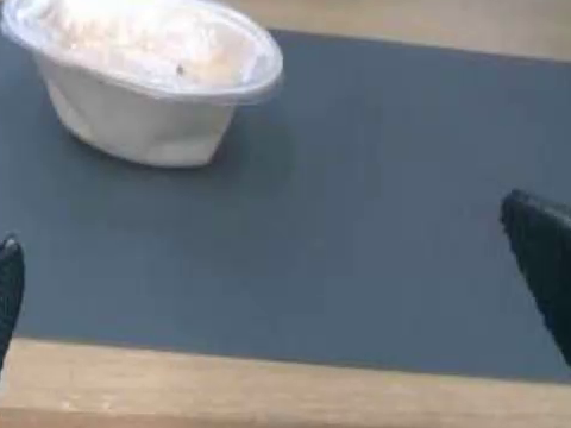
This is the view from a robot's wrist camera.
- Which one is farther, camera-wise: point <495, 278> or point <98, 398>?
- point <495, 278>
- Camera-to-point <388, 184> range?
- 442 mm
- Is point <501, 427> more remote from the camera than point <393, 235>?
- no
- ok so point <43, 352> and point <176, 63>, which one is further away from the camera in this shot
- point <176, 63>
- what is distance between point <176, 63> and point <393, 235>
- 194 mm
